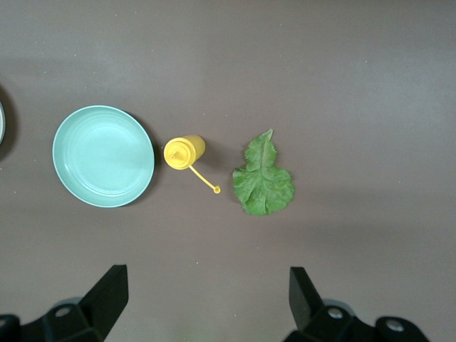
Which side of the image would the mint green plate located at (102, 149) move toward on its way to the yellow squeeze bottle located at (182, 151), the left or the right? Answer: Right
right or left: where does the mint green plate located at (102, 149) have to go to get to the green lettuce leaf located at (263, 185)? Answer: Right
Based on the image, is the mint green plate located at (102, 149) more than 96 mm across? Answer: Yes
